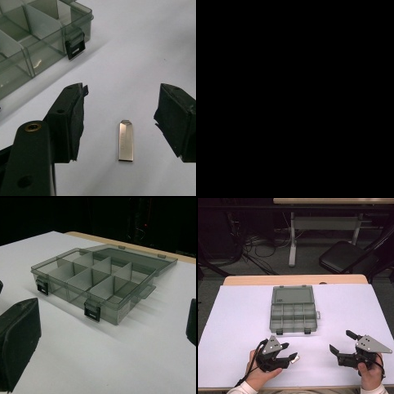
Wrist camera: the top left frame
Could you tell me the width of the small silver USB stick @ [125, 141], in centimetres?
Probably around 1.3 cm.

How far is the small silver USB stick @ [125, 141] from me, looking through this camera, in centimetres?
About 15.9 cm from the camera.

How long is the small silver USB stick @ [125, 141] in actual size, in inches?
Around 1.4 in long.

